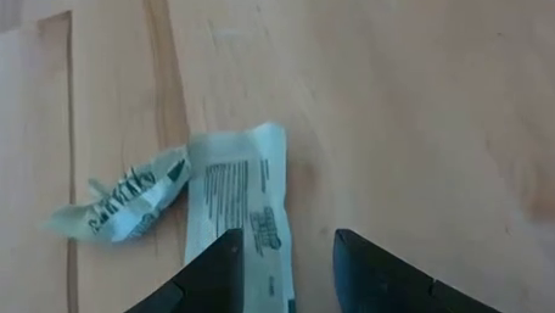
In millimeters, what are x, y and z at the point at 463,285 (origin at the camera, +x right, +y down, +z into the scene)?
(48, 33, 102)

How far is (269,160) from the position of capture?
0.123 meters

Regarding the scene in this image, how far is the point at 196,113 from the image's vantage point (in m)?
0.137

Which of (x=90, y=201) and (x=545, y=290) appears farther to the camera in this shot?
(x=90, y=201)

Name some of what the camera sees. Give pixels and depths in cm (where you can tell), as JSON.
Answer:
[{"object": "crumpled packet", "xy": [121, 202], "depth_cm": 11.5}, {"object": "flat packet", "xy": [250, 225]}]

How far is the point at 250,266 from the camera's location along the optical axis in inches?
4.21

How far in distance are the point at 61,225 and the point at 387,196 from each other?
101 mm

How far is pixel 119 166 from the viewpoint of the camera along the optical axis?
0.431ft

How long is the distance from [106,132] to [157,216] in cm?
4.2

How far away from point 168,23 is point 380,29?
0.082 meters

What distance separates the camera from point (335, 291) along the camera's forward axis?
0.344ft

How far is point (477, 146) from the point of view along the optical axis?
11.9cm

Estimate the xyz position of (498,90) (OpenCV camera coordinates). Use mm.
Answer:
(68, -20, 127)

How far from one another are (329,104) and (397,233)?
47 millimetres

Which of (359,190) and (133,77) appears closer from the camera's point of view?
(359,190)

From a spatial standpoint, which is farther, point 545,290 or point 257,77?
point 257,77

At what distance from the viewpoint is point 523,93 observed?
0.126 m

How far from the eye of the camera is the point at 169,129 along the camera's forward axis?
0.445ft
